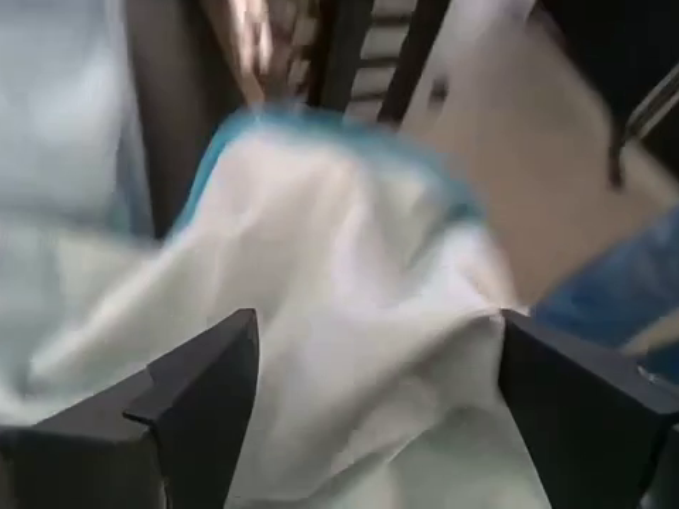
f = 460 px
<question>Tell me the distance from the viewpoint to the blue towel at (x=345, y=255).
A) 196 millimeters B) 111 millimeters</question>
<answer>B</answer>
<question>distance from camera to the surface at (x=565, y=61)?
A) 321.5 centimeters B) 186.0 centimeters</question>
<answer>B</answer>
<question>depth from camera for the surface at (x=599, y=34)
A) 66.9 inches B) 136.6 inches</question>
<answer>A</answer>
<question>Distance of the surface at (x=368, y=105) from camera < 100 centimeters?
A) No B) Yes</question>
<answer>B</answer>
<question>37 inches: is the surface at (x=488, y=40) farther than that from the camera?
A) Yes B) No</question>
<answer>A</answer>
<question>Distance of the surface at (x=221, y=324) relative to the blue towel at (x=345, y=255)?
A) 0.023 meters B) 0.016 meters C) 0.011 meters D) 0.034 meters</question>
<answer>D</answer>
